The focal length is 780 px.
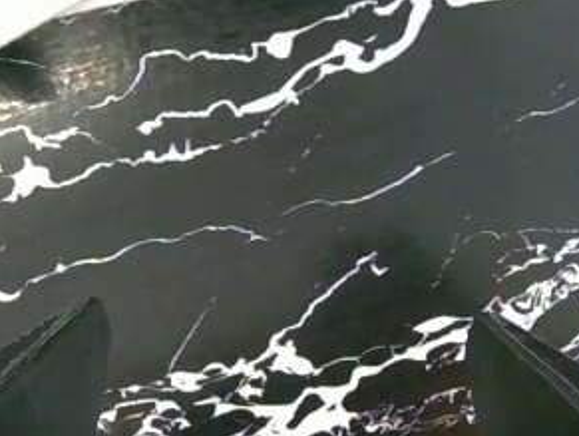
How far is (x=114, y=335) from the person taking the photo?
0.227 metres

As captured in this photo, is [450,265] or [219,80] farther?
[450,265]

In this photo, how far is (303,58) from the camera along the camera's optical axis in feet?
0.648

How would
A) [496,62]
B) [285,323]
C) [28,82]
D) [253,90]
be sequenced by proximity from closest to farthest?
[28,82], [253,90], [496,62], [285,323]

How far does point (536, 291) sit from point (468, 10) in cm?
12.0

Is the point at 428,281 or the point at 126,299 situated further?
the point at 428,281

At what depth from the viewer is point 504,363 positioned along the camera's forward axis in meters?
0.124

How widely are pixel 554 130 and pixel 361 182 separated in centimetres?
6.5

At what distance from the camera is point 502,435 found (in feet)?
0.408

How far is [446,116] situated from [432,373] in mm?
109

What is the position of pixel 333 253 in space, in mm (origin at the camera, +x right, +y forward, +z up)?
(13, 239, -11)

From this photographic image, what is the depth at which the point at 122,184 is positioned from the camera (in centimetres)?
20.0

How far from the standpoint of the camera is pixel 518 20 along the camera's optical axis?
0.214 meters

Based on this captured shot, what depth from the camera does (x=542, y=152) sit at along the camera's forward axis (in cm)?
24.5

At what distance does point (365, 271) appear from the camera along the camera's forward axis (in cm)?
24.7

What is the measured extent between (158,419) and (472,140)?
133 millimetres

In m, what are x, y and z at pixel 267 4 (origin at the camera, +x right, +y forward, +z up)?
(-0.005, 0.186, 0.051)

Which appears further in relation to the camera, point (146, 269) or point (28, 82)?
point (146, 269)

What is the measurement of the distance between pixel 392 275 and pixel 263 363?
51mm

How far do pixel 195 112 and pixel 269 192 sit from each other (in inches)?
1.34

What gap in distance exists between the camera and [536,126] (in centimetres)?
23.8

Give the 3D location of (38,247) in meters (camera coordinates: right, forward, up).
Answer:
(-0.065, 0.202, -0.008)

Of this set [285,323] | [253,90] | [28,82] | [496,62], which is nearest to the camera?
[28,82]
